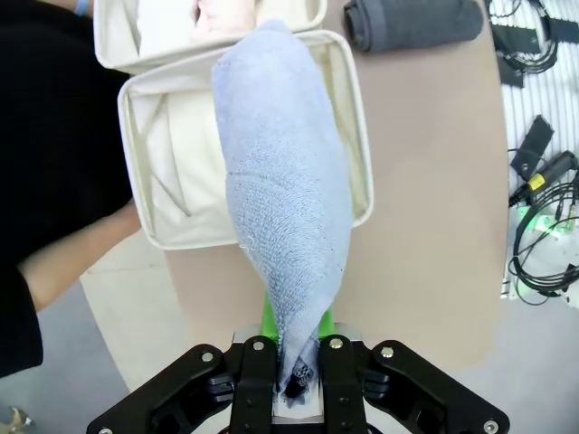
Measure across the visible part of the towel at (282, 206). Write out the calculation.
Real size ~ 5.9 cm
Edge pixels: (230, 213), (350, 197)
Size in the image = sqrt((350 - 230)**2 + (213 - 197)**2) = 121 px
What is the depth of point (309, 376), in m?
0.121
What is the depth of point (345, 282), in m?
0.526
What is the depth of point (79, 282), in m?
1.560
